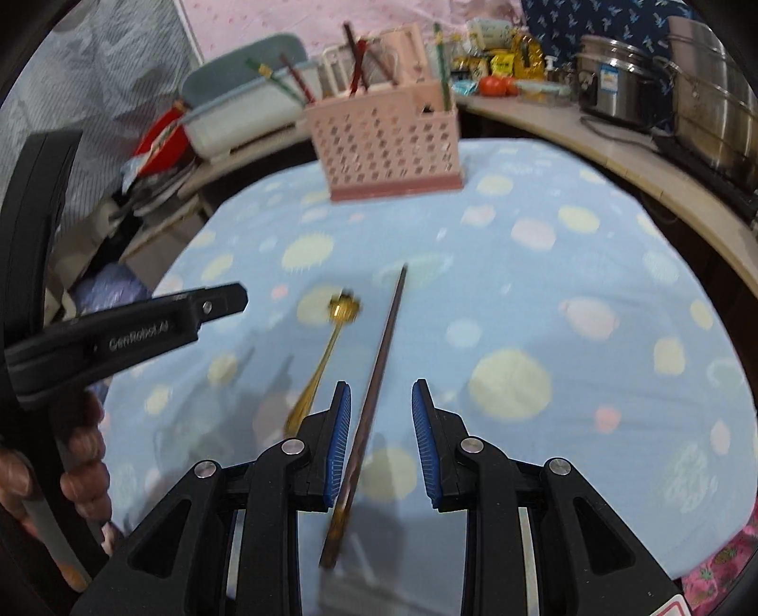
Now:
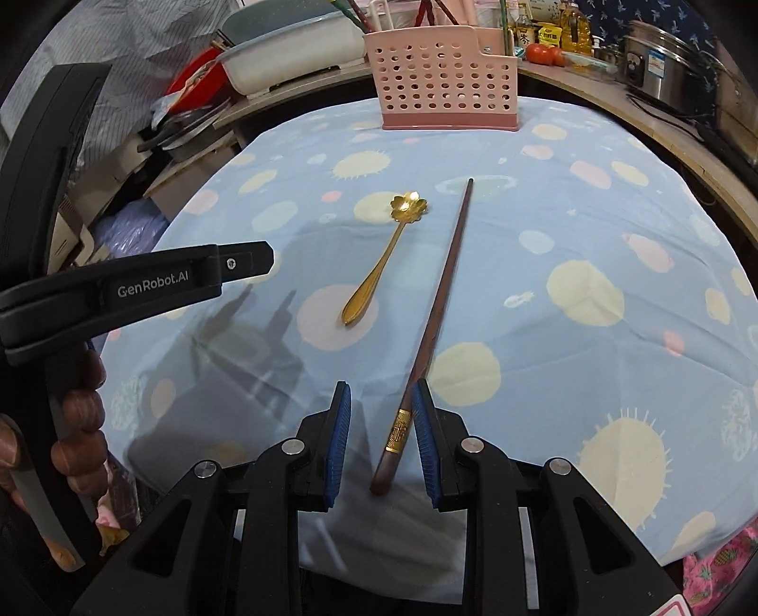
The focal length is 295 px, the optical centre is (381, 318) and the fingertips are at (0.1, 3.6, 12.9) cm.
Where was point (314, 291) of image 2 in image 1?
[265, 399]
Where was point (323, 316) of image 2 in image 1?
[272, 425]
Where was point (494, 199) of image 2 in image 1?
[427, 287]
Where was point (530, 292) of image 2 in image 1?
[451, 393]
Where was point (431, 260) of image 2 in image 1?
[362, 367]
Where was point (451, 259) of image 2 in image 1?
[379, 365]
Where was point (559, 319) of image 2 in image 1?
[479, 417]
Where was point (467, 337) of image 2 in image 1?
[391, 442]
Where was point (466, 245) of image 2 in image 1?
[395, 347]
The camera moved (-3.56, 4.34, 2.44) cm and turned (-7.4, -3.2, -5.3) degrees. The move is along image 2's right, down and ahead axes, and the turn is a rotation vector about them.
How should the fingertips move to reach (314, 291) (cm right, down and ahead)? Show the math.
Match in image 1: (265, 399)
Lens distortion: too large to triangulate
Depth ~ 18.7 cm
Right of the camera = (x - centre x) * depth / focal length = (314 - 381) * 18.7 / 295 = -4.2 cm
Down from the camera = (y - centre y) * depth / focal length = (291 - 318) * 18.7 / 295 = -1.7 cm
From the fingertips = (right, down, depth) - fingertips = (-4.2, -1.7, 18.7) - (0.1, 3.6, 12.9) = (-4.3, -5.3, 5.8) cm
Between the fingers? no
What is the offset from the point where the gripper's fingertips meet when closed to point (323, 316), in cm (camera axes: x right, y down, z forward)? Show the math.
Match in image 1: (272, 425)
Lens distortion: too large to triangulate
Depth ~ 17.3 cm
Right of the camera = (x - centre x) * depth / focal length = (323 - 381) * 17.3 / 295 = -3.4 cm
Down from the camera = (y - centre y) * depth / focal length = (316 - 318) * 17.3 / 295 = -0.1 cm
From the fingertips = (right, down, depth) - fingertips = (-3.4, -0.1, 17.3) - (0.1, 3.6, 12.9) = (-3.5, -3.7, 4.4) cm
Between the fingers? no
